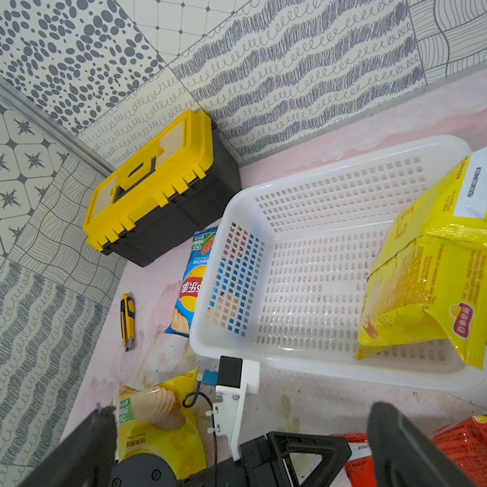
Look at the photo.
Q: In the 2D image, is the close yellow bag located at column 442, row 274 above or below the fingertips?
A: above
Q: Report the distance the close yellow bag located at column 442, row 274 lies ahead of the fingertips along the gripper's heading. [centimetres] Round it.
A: 13
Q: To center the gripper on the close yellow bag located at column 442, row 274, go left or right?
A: right
